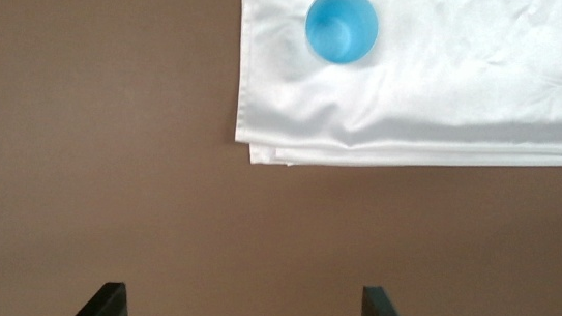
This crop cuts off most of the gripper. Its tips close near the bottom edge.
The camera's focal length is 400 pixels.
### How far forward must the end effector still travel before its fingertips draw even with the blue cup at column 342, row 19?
Roughly 317mm ahead of the tips.

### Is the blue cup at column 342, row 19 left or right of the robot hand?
Confirmed: right.

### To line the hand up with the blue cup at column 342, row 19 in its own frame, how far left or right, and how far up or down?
You'd move 93mm to the right and 189mm up.

